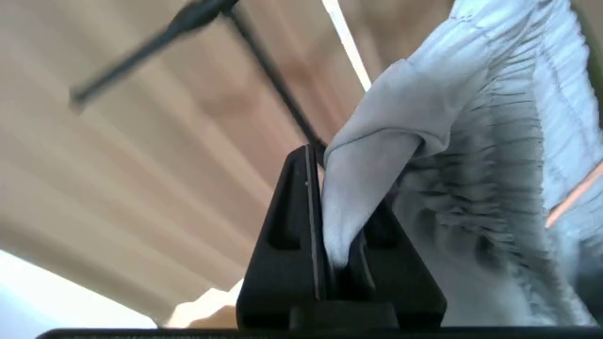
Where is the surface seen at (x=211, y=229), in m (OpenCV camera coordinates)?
(-0.284, 0.196, 0.983)

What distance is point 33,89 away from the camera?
633mm

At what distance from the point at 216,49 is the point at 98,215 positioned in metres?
0.66

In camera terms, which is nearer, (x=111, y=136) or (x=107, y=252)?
(x=111, y=136)

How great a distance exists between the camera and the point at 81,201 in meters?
0.86

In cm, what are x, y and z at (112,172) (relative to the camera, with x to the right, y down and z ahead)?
(-48.9, 1.2, 79.2)

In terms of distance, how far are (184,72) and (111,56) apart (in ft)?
0.43

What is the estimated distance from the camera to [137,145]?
2.414 ft

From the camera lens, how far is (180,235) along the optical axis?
3.285 ft

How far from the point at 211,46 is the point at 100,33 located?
19.8 centimetres

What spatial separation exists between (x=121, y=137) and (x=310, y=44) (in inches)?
19.29

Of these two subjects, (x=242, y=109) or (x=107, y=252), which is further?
(x=107, y=252)

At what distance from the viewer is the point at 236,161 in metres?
0.79

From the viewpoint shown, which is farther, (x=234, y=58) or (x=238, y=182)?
(x=238, y=182)

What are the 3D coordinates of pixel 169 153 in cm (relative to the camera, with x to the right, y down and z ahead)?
(-32.5, -3.6, 75.9)

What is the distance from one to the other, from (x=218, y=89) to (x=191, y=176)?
0.910 feet

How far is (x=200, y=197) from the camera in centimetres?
87.3

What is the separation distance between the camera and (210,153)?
0.76 metres

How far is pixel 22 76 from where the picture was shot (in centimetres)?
61.3

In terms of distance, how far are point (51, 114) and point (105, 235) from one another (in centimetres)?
46.5

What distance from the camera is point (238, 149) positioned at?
0.76 metres
